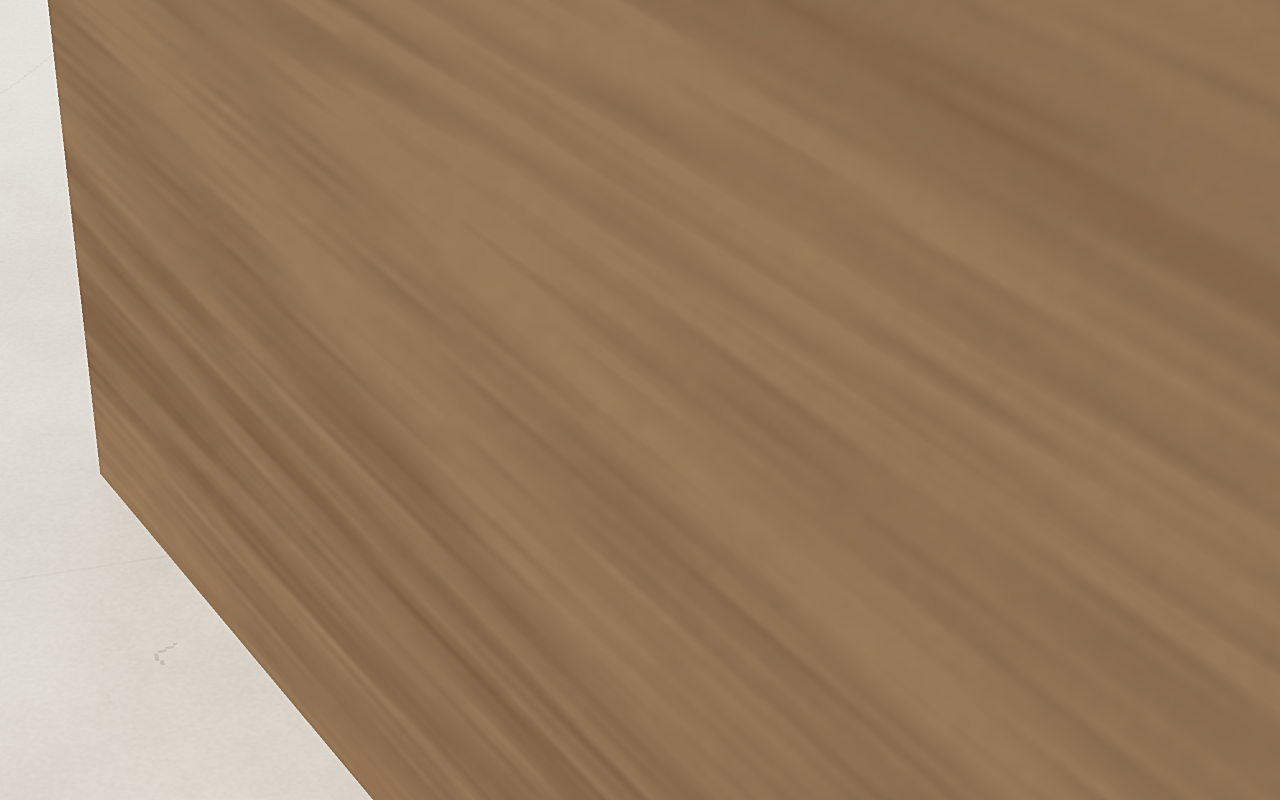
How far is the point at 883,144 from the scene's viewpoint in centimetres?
14.9

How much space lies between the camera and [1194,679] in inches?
5.40

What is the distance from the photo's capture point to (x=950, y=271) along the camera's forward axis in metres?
0.146

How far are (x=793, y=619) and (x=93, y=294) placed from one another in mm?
160

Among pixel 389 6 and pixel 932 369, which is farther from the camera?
pixel 389 6

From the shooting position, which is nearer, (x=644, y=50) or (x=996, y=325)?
(x=996, y=325)

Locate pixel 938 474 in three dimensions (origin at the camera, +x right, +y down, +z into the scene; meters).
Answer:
(0.021, 0.005, 0.153)

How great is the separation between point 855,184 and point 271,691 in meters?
0.153

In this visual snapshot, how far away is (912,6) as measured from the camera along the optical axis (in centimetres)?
14.2

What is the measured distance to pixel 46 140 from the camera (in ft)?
1.393

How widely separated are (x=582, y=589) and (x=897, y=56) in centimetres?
7.5

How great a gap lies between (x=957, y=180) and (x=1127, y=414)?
0.064 ft

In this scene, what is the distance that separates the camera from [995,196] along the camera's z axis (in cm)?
14.1

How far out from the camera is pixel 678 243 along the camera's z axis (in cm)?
17.4

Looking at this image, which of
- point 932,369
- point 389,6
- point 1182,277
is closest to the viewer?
point 1182,277

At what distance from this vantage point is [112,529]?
312mm

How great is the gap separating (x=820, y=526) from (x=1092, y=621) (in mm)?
29

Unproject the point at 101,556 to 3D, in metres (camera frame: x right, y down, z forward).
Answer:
(-0.075, 0.022, 0.307)

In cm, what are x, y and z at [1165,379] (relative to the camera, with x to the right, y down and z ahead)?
(3.2, -0.1, 13.2)

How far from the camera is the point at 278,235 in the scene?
0.796 feet

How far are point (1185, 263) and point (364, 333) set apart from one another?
11.9cm

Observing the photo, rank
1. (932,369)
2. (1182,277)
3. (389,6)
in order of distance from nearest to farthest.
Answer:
(1182,277)
(932,369)
(389,6)
